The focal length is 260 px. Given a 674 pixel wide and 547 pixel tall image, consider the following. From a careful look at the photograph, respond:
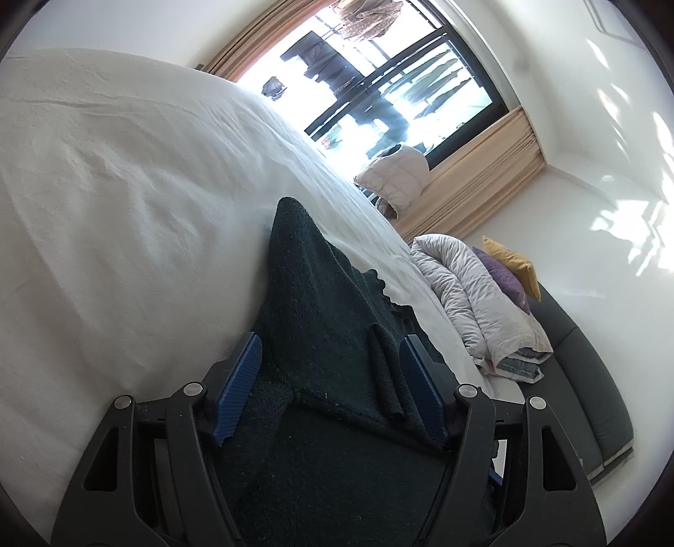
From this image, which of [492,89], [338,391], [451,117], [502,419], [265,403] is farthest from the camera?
[451,117]

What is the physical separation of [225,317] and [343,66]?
3.355 meters

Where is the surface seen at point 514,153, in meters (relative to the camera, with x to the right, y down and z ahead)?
(1.908, -1.253, 2.038)

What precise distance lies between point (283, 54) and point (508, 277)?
10.568ft

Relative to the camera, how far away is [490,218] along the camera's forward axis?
2.394m

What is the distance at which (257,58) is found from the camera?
1.421 meters

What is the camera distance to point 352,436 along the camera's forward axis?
130mm

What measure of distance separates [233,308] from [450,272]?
1397 millimetres

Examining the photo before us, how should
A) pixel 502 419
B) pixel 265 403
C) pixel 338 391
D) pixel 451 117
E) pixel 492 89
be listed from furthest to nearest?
pixel 451 117 > pixel 492 89 > pixel 338 391 > pixel 265 403 > pixel 502 419

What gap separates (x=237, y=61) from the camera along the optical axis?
4.510 feet

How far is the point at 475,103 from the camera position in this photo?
213.7 centimetres

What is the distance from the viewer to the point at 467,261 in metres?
1.277

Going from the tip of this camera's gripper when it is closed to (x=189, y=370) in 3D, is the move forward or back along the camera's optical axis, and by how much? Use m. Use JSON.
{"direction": "back", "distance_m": 0.027}

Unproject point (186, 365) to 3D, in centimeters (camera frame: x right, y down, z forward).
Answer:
(-6.9, 4.3, 10.4)

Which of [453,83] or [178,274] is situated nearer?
[178,274]

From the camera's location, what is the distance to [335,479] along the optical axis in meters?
0.104

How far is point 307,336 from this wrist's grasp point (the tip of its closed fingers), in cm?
2.7

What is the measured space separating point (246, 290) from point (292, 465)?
0.365 feet

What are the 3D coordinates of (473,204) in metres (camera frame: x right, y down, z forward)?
(1.414, -0.683, 2.290)

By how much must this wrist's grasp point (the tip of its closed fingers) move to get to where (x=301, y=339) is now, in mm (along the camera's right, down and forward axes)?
(-18, 4, 17)

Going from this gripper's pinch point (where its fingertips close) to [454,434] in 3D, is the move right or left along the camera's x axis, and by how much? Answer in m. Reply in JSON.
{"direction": "right", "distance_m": 0.036}

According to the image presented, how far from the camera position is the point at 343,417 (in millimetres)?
131

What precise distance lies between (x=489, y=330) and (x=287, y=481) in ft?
3.941

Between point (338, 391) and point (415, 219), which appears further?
point (415, 219)

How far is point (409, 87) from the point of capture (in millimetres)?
2195

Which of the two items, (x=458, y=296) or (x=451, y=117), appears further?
(x=451, y=117)

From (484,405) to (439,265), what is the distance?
58.40 inches
